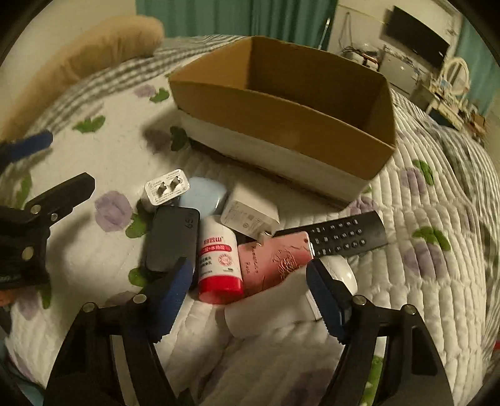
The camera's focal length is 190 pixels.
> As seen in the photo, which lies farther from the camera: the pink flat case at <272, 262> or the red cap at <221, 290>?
The pink flat case
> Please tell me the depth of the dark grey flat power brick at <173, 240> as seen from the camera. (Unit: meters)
0.144 meters
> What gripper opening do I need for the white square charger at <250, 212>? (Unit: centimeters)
5.0 centimeters
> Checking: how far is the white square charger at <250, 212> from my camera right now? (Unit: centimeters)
16.4 centimeters
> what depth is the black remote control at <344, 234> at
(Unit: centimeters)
17.5 centimeters
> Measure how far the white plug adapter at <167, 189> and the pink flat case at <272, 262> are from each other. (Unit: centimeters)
11.1 centimeters
